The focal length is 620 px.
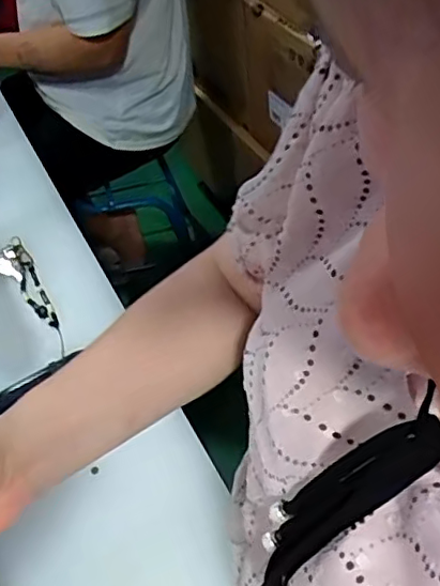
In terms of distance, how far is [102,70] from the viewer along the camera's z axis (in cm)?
121.4

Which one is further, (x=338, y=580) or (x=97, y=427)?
(x=97, y=427)

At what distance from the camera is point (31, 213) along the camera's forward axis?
3.129ft

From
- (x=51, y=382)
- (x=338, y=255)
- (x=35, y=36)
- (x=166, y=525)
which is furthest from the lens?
(x=35, y=36)

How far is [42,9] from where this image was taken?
1153 millimetres

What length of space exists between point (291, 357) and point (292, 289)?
36 mm

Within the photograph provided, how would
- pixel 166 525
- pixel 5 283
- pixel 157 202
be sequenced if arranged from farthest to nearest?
pixel 157 202 > pixel 5 283 > pixel 166 525

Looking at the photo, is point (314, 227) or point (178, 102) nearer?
point (314, 227)

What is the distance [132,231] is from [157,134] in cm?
50.5

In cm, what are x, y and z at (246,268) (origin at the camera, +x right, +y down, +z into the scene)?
(1.7, -1.5, 39.5)

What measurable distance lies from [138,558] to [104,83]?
0.973 meters

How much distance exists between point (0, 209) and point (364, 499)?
821 millimetres

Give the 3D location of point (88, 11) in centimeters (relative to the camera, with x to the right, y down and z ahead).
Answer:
(-24.3, -52.1, 112.7)

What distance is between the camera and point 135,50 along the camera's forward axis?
121.9cm

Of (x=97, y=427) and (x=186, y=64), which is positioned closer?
(x=97, y=427)

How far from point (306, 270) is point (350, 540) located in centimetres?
12.8

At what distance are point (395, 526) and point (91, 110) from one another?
1214mm

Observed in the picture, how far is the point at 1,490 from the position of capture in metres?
0.329

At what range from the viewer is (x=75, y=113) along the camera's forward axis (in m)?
1.326

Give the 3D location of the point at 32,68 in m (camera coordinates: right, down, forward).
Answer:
(-0.380, -0.456, 1.235)

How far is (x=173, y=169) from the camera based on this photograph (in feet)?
6.270

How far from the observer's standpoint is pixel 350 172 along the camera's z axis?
0.276m

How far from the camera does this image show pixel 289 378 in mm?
306
